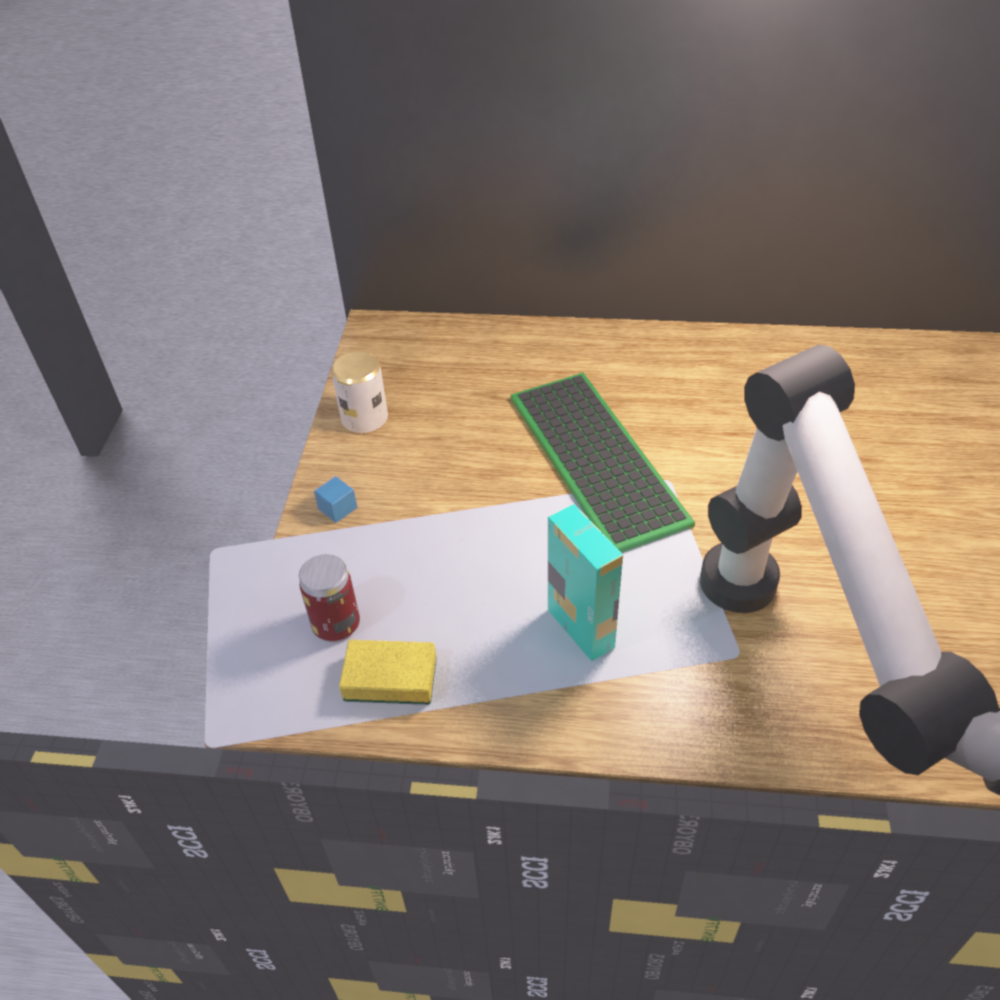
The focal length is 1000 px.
The sponge at column 388, row 672 is roughly 0.08 m across.
A gripper closing on the jar needs an opening of about 0.06 m.
The true length of the sponge at column 388, row 672, not its pixel size, is 0.12 m.
The camera's distance to the keyboard comes out to 1.48 m.
The length of the jar is about 0.12 m.
The overall length of the can works out to 0.13 m.
The true width of the can is 0.07 m.
